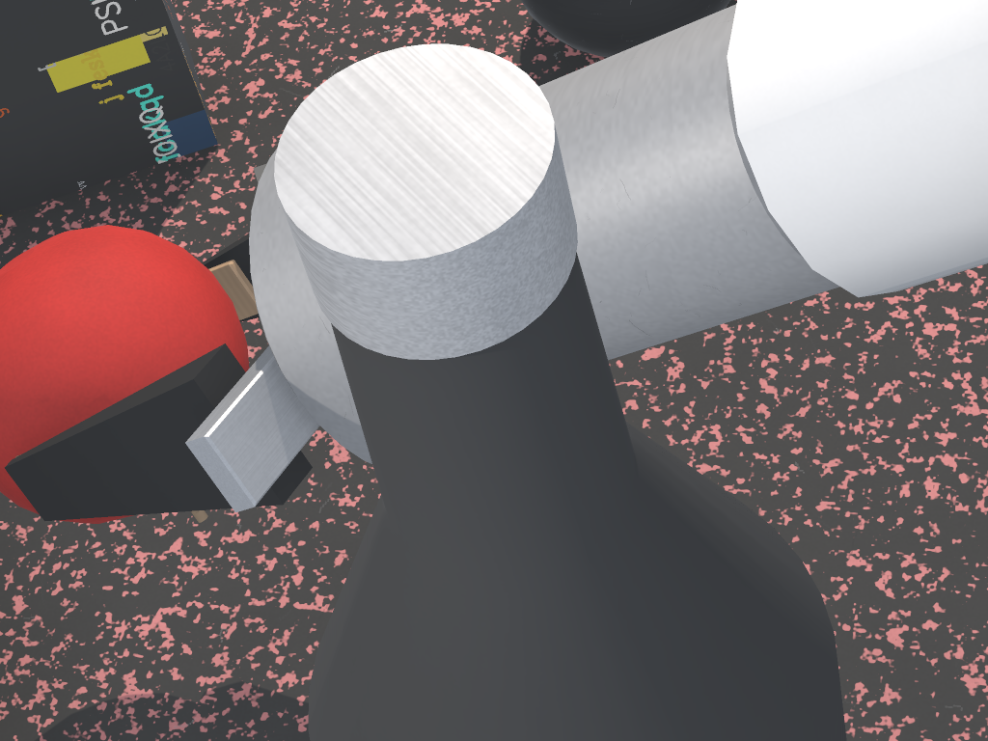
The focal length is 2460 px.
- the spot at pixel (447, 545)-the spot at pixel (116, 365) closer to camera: the spot at pixel (447, 545)
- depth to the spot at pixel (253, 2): 0.71 meters
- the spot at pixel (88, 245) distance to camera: 0.50 meters
